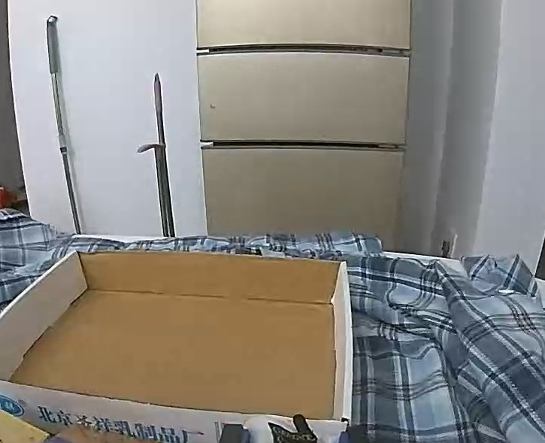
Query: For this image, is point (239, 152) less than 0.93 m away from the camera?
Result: Nope.
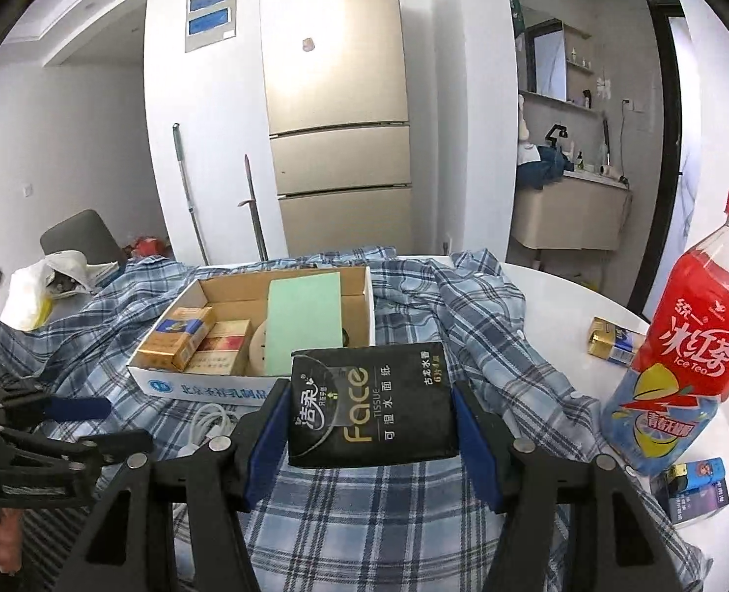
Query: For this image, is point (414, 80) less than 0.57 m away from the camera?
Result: Nope.
